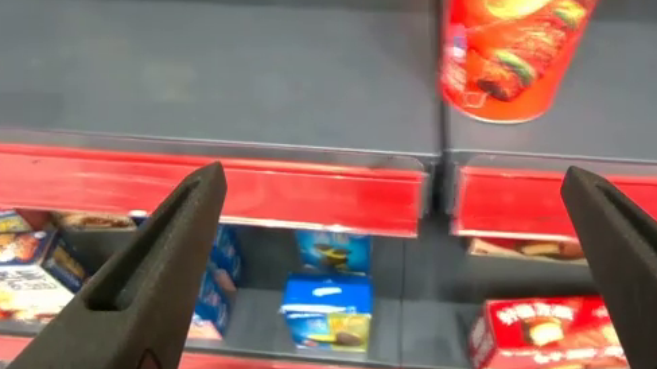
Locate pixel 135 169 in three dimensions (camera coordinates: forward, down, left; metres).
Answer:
(0.254, -0.008, 0.107)

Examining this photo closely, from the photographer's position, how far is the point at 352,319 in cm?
47.2

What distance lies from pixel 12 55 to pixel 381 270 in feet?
1.55

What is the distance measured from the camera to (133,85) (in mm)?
283

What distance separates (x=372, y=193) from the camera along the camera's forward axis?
237 millimetres

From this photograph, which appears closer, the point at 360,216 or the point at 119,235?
the point at 360,216

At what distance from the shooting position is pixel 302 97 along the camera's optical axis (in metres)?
0.27

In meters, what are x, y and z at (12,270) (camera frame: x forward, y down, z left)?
(0.513, 0.095, 0.347)

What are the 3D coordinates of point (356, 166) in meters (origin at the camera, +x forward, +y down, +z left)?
(0.235, -0.010, -0.015)

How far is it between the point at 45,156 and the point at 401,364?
1.481 feet

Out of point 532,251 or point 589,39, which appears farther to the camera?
point 532,251

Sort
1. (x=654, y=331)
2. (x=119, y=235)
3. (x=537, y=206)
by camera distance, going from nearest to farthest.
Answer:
(x=654, y=331)
(x=537, y=206)
(x=119, y=235)

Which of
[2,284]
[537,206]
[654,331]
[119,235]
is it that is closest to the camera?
[654,331]

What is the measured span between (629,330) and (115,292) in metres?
0.10

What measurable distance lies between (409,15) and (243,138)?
6.03 inches

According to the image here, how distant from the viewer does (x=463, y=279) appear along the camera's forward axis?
603mm

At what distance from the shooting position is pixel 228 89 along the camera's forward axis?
0.28 metres

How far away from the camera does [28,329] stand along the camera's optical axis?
24.71 inches

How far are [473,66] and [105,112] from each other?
210 mm

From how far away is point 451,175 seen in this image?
0.764 feet

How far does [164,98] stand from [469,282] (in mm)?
478

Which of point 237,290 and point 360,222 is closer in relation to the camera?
point 360,222

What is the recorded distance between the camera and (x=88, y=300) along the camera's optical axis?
7.8 centimetres
